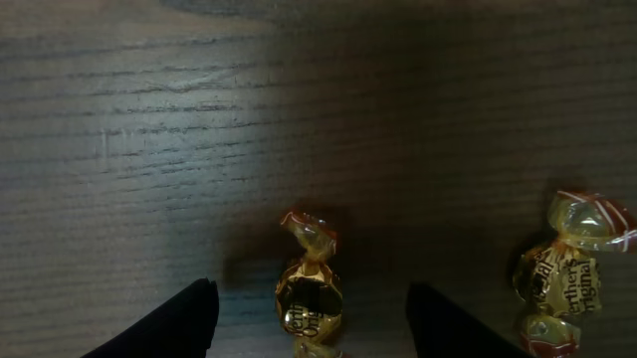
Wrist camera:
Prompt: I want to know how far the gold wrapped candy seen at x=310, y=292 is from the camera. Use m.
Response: Approximately 0.091m.

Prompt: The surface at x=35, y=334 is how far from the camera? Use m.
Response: Approximately 0.106m.

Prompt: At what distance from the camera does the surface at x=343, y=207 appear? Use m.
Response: Approximately 0.102m.

